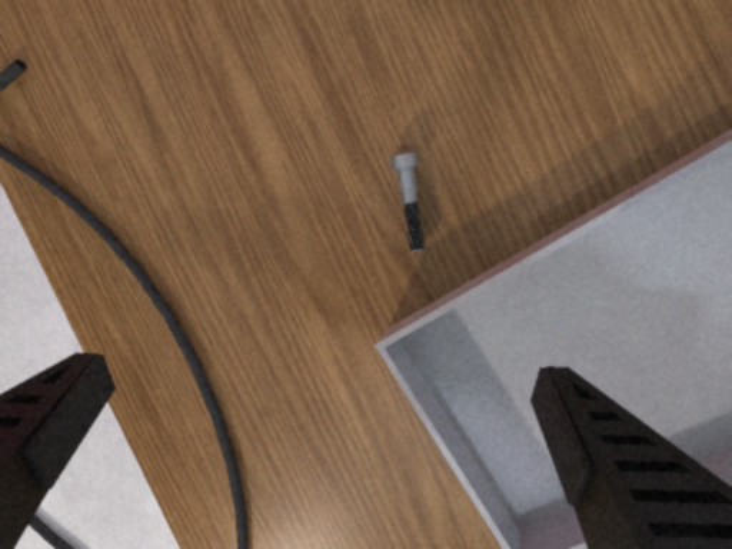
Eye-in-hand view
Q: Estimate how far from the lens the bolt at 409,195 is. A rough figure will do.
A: 15 cm
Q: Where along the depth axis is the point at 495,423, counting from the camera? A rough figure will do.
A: 15 cm
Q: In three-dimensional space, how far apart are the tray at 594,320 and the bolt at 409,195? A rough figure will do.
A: 7 cm
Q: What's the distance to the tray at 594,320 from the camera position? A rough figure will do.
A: 14 cm
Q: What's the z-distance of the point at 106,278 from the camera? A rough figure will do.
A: 19 cm
